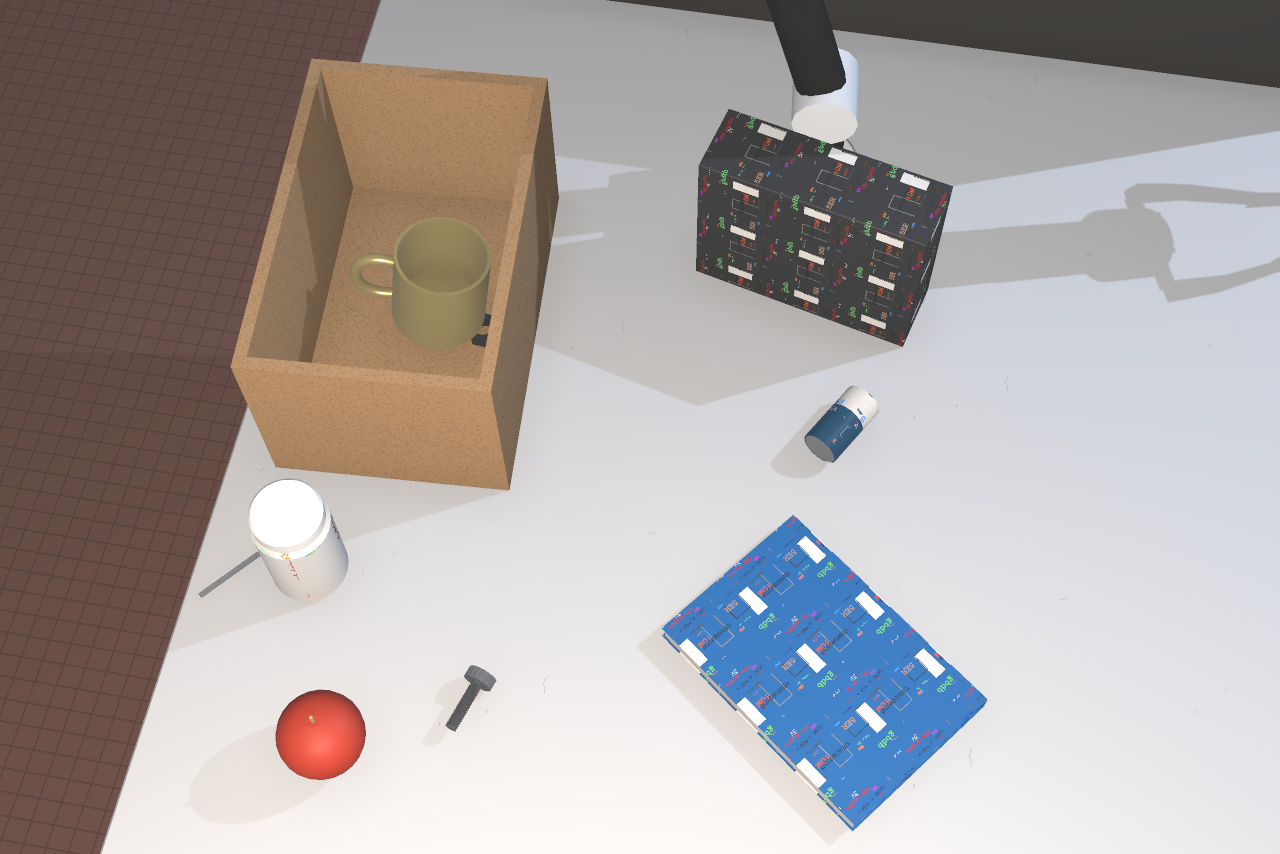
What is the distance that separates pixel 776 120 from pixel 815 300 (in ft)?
0.711

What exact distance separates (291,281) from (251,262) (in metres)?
1.141

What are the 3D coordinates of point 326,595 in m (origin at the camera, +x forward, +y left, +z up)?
(1.396, 0.254, -0.136)

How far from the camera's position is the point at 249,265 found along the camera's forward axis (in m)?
2.513

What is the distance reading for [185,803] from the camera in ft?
4.347

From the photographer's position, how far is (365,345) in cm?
151.1

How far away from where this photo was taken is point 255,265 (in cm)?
251.3

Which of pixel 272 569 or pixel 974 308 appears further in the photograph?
pixel 974 308

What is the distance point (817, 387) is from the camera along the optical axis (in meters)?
1.488

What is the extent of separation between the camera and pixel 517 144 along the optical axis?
1503 mm

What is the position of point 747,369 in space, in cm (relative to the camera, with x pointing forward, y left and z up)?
(149.7, -9.3, 5.0)

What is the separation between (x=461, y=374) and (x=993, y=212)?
0.504 meters

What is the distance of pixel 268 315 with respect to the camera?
136.0cm

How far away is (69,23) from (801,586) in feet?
6.114

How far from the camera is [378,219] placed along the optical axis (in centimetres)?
157.3

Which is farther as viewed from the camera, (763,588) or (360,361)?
(360,361)

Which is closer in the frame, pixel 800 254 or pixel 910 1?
pixel 800 254
